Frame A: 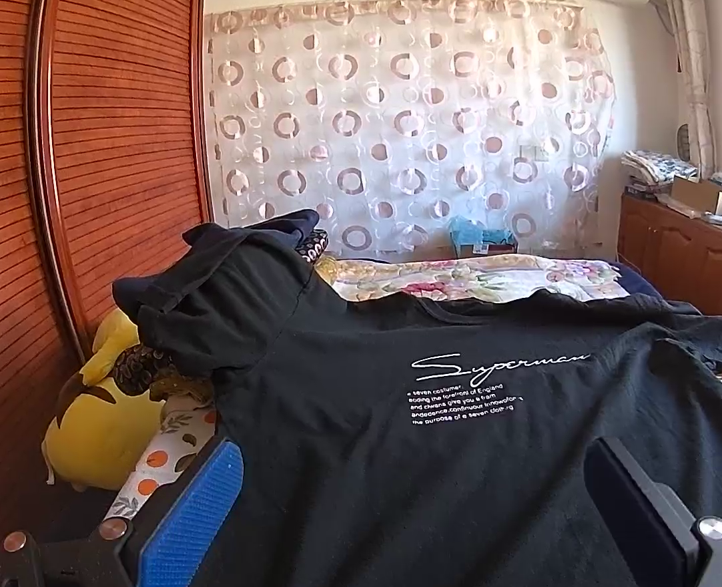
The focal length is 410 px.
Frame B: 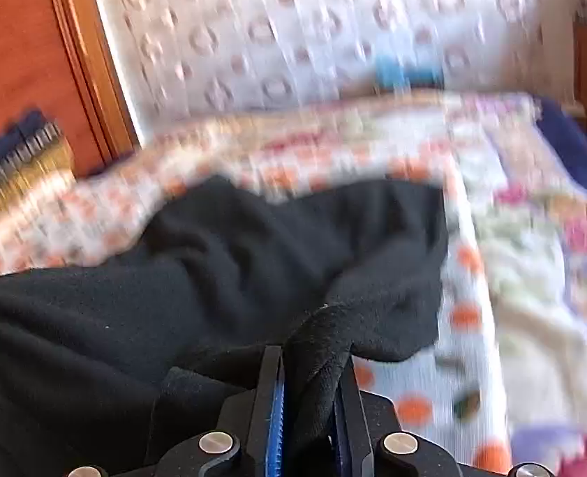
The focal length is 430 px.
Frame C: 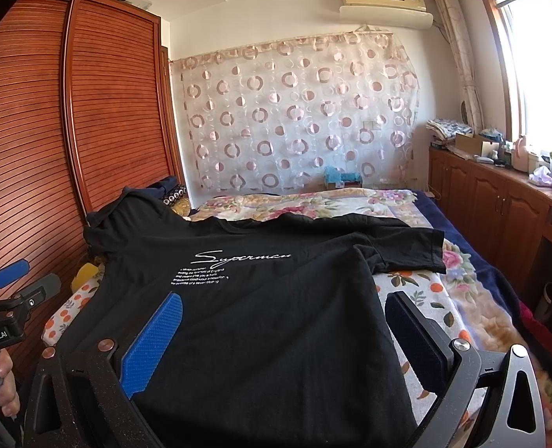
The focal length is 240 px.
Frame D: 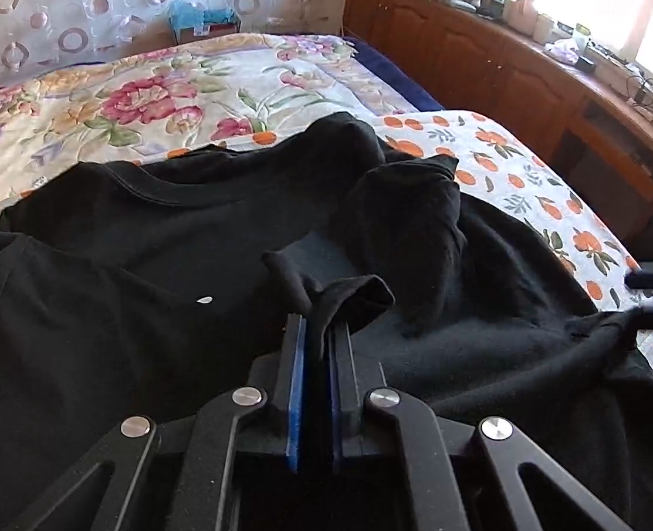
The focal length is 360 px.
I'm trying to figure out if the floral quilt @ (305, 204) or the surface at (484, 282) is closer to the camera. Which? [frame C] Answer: The surface at (484, 282).
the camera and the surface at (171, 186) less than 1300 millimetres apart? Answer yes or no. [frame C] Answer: Yes.
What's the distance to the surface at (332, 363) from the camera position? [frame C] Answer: About 220 millimetres.
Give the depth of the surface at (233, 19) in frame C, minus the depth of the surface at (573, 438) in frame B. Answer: 1243 millimetres.
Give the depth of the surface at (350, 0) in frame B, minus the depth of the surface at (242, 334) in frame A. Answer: 1451 millimetres.
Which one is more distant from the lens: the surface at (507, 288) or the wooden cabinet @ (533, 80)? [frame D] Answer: The wooden cabinet @ (533, 80).
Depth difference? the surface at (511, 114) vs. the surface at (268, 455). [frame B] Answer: About 1163 millimetres.
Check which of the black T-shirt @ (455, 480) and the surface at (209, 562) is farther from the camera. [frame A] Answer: The black T-shirt @ (455, 480).
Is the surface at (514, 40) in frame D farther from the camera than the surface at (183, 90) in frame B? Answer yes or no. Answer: No.
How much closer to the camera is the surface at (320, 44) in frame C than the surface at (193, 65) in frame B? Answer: 447 millimetres.
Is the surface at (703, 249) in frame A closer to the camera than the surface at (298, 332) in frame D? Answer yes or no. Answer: No.
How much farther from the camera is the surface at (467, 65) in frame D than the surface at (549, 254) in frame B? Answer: 560 millimetres.
